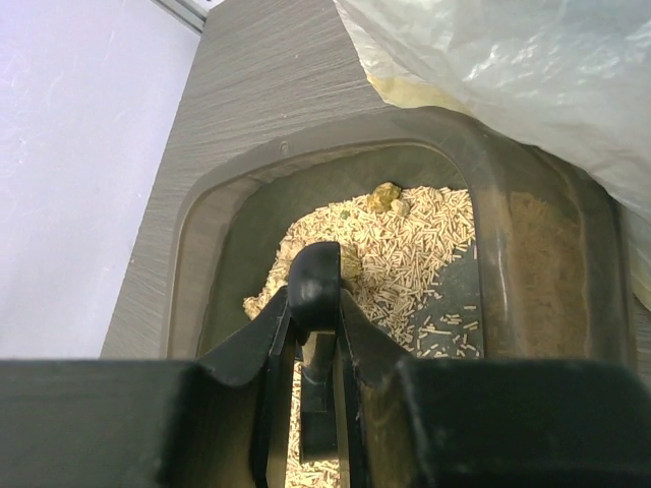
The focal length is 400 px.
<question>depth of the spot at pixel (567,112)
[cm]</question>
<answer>6.6 centimetres</answer>
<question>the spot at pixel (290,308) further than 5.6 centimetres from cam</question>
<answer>Yes</answer>
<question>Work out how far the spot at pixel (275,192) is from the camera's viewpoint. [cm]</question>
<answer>30.2 centimetres</answer>
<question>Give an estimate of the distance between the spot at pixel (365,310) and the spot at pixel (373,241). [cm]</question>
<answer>4.5 centimetres</answer>
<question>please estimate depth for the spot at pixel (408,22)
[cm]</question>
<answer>6.8 centimetres</answer>
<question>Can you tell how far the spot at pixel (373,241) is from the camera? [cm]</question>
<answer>26.3 centimetres</answer>
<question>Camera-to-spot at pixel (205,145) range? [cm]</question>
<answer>51.1 centimetres</answer>
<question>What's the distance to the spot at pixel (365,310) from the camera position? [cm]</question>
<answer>25.5 centimetres</answer>
